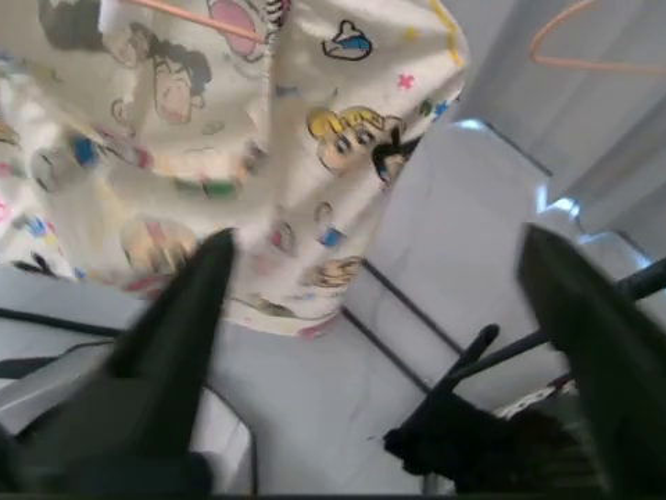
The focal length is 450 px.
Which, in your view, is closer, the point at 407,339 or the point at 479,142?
the point at 407,339

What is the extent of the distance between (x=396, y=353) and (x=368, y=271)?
9.29 inches

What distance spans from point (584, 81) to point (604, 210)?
0.381 metres

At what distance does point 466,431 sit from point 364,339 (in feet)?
1.688

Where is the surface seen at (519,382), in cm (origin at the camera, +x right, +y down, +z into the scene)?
(49.7, 35.3, 117.9)

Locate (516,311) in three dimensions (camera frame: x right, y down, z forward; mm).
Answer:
(524, 176, 1263)

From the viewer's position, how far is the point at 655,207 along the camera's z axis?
1271 millimetres

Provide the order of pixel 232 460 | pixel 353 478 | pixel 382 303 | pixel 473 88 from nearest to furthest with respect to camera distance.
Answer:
pixel 232 460 → pixel 353 478 → pixel 382 303 → pixel 473 88

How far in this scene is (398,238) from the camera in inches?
51.43

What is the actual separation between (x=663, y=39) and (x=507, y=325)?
788mm

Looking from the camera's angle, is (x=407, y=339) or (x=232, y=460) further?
(x=407, y=339)

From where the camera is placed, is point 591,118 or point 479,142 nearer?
point 591,118

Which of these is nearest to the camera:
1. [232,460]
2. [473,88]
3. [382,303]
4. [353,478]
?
[232,460]

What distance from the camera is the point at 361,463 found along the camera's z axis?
104.5cm

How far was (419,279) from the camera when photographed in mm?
1262

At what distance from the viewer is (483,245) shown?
52.66 inches

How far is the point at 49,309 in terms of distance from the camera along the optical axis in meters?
1.082

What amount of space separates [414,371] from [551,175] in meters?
0.795

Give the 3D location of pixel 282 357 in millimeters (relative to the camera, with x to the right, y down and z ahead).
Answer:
(-126, 268, 1120)

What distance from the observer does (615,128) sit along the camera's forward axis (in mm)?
1172

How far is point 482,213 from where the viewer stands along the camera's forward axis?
4.542ft

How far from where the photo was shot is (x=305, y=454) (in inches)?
40.86

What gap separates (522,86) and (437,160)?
0.340m
